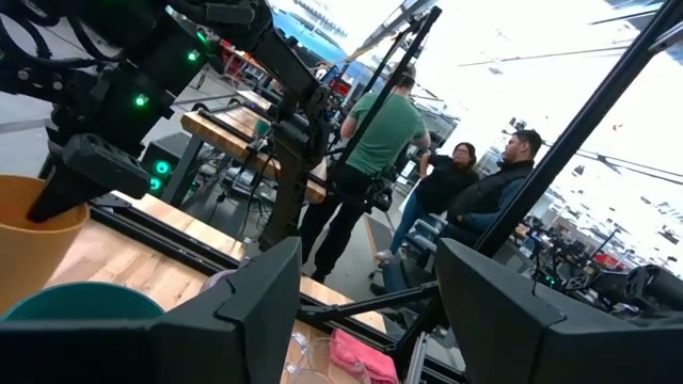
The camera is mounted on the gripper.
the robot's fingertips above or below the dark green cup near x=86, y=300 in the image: above
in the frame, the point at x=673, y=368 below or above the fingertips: below
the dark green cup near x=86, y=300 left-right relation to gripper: left
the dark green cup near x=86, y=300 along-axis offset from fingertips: 8.2cm
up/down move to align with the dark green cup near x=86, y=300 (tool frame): down: 8.0cm
